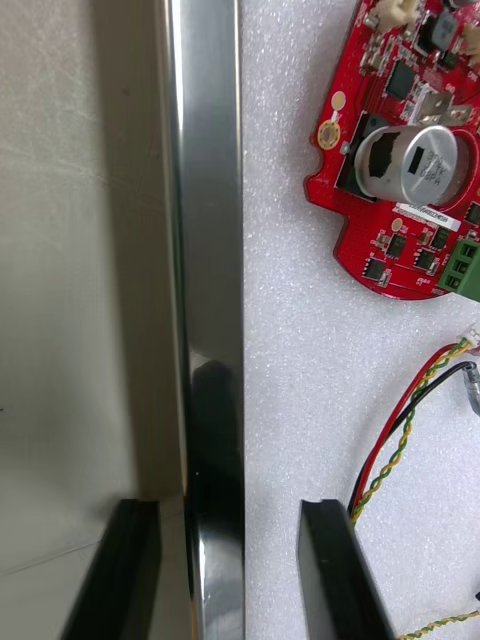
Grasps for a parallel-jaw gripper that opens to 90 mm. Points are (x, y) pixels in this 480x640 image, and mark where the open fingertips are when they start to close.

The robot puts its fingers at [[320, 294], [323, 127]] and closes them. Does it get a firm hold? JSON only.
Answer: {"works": false, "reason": "misses"}

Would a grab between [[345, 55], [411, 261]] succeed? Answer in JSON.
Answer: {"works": true}

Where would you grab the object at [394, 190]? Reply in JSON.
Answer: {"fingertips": [[381, 244], [389, 80]]}

